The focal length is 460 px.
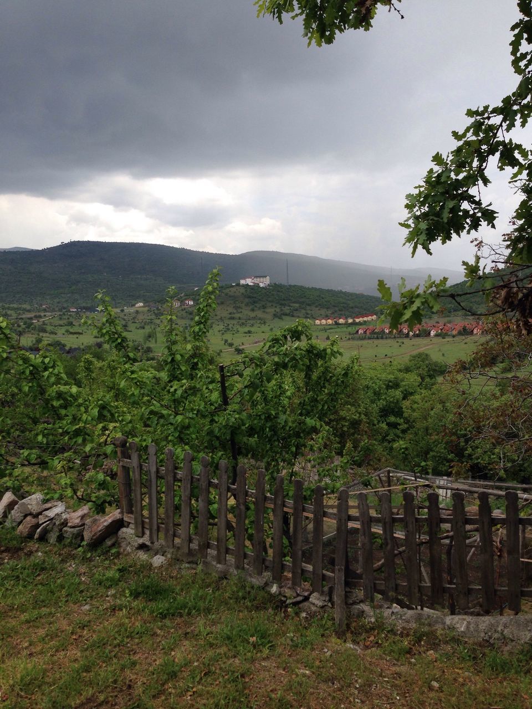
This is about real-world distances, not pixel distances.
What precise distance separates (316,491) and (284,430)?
1.66m

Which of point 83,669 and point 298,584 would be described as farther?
point 298,584

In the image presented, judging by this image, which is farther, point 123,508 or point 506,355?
point 506,355

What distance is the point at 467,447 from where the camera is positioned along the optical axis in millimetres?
26047

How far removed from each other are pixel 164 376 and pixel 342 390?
3.01 m

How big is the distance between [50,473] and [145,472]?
347 centimetres

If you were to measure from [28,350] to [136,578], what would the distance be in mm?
4098

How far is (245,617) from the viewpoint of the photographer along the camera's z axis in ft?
17.3

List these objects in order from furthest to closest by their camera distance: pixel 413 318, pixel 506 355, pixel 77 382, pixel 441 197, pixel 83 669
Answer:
pixel 77 382
pixel 506 355
pixel 83 669
pixel 441 197
pixel 413 318

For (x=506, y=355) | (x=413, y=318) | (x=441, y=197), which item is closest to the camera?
(x=413, y=318)

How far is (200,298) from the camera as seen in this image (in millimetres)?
8477

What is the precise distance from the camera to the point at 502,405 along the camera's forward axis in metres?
11.2

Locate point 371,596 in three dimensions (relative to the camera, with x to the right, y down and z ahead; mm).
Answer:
(1231, 2828, 5348)

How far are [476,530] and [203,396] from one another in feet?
12.9

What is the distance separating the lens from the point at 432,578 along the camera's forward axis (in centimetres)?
526

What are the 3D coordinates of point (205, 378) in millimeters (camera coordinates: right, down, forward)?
(-911, 365, 6949)

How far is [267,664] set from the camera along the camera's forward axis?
179 inches

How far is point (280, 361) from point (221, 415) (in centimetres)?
113

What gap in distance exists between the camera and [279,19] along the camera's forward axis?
388 cm

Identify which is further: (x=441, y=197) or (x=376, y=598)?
(x=376, y=598)

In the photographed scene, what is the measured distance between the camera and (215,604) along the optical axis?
18.1 ft

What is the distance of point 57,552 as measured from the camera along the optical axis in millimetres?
6820

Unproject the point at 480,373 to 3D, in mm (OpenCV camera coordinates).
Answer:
(4479, 387, 9562)
